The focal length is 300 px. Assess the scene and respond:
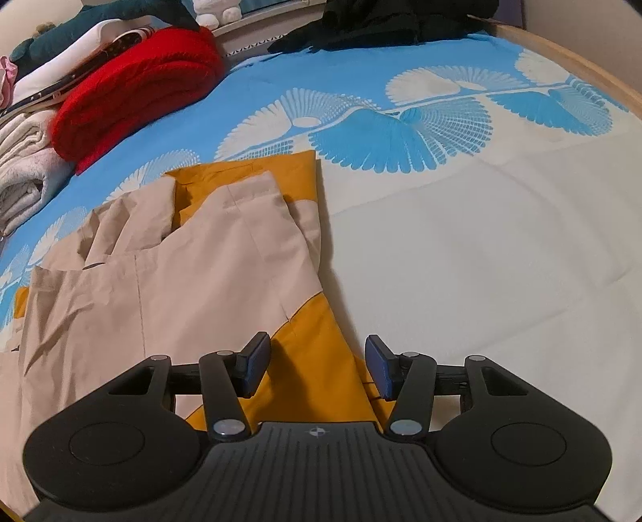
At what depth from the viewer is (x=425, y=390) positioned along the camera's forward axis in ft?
0.241

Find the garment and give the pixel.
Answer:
[200, 261]

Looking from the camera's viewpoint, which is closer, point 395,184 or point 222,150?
point 395,184

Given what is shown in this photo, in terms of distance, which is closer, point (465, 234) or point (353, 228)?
point (465, 234)

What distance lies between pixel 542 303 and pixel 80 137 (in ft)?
3.601

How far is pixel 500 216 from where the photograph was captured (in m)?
0.231

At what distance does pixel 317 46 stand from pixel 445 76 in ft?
1.517

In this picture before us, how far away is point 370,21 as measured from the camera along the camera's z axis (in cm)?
60.9

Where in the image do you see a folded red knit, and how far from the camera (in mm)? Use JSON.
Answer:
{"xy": [136, 84], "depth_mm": 578}

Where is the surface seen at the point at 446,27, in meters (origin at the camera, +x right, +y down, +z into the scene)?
(0.332, -0.634, 0.541)

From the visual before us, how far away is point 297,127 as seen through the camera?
0.411 m

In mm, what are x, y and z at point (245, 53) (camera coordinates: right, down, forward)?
(-299, -873, 960)

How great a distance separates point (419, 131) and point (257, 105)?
340 millimetres

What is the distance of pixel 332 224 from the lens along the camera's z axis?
0.902 ft

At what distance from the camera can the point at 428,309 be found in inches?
8.01

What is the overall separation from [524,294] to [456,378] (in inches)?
6.01

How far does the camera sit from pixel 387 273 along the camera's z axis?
0.230 meters

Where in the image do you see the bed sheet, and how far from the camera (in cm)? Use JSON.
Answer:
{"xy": [481, 240], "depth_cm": 22.3}

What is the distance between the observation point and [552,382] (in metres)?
0.144

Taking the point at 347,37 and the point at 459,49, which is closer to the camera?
the point at 459,49
